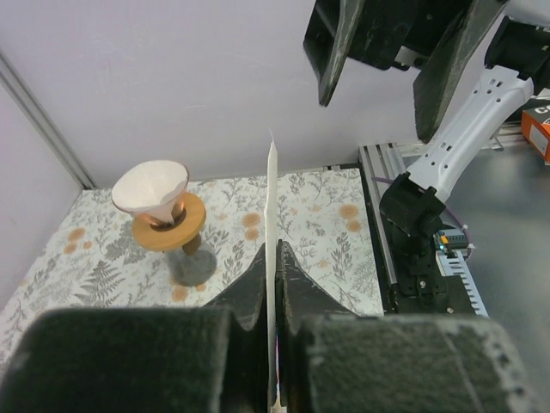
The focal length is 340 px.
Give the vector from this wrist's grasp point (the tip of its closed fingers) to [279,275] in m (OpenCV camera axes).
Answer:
(0.002, 0.002, -0.044)

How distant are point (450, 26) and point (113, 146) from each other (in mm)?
828

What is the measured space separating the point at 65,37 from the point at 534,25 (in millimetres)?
782

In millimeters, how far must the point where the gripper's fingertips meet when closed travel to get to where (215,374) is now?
117

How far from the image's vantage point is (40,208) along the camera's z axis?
2.497 feet

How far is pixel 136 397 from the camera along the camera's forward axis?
0.03 m

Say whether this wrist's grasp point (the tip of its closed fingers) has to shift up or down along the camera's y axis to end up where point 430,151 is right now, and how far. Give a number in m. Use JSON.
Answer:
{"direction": "up", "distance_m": 0.101}

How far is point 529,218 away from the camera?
607 millimetres

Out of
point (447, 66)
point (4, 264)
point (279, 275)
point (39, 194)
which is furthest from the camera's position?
point (39, 194)

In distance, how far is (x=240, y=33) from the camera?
64.7cm

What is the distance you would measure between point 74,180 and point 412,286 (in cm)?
84.3

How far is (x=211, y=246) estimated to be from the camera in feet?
2.22

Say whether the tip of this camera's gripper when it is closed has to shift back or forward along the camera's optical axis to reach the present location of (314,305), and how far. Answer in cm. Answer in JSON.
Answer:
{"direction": "back", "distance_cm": 6.8}

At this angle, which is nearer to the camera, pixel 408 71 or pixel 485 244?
pixel 485 244

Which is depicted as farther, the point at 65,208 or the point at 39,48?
the point at 65,208

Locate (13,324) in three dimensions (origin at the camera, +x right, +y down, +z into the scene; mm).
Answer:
(-489, 215, 610)

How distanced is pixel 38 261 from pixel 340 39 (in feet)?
2.63

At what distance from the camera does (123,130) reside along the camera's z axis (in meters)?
0.80

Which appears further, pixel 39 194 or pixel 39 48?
pixel 39 194

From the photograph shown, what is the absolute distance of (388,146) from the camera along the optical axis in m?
0.81

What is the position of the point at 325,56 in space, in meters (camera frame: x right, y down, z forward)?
(0.027, -0.090, 0.201)

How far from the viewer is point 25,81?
0.71 m

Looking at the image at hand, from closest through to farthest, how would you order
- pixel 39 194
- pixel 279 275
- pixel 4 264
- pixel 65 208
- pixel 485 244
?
1. pixel 279 275
2. pixel 485 244
3. pixel 4 264
4. pixel 39 194
5. pixel 65 208

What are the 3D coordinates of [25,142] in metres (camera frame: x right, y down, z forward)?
(-0.561, -0.143, 0.733)

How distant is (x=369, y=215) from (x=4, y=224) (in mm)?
736

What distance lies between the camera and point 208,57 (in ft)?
2.23

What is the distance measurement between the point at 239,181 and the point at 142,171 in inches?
12.40
